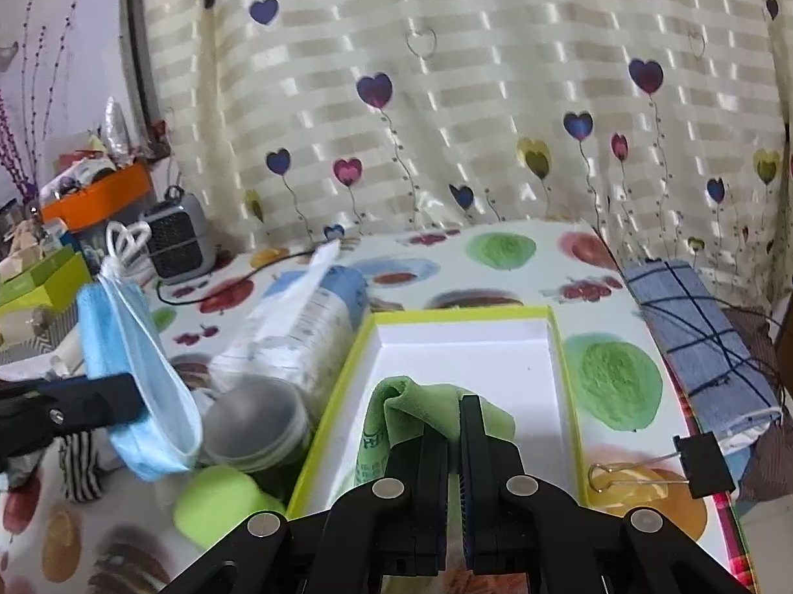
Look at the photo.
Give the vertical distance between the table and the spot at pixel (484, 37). About 10.6 in
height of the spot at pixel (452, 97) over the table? About 6.8 in
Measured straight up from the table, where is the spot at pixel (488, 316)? About 1.0 in
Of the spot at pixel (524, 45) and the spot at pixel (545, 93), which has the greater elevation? The spot at pixel (524, 45)
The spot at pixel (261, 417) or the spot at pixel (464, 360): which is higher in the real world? The spot at pixel (261, 417)
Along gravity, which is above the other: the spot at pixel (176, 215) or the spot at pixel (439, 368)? The spot at pixel (176, 215)
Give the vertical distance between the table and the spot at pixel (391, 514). About 5.6 in
